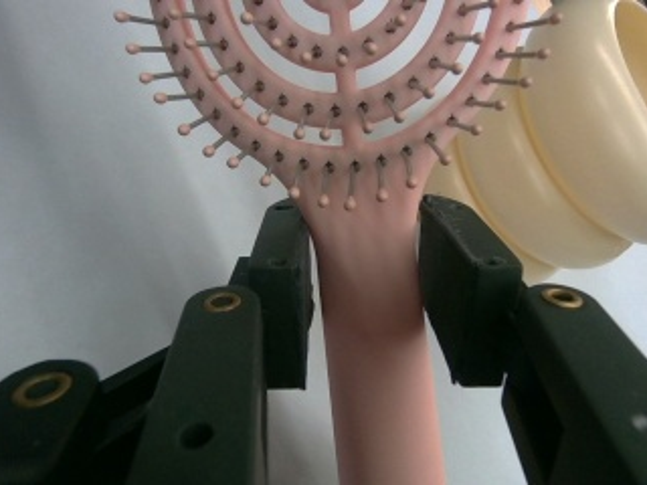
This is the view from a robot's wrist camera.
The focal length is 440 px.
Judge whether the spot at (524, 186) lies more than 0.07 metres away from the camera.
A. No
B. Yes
B
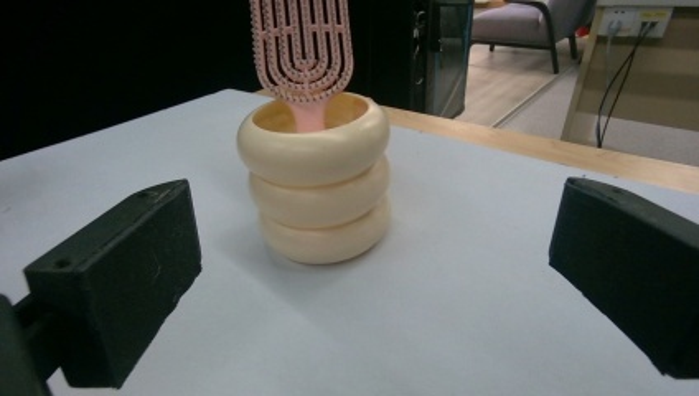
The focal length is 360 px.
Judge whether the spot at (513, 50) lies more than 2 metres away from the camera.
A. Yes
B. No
A
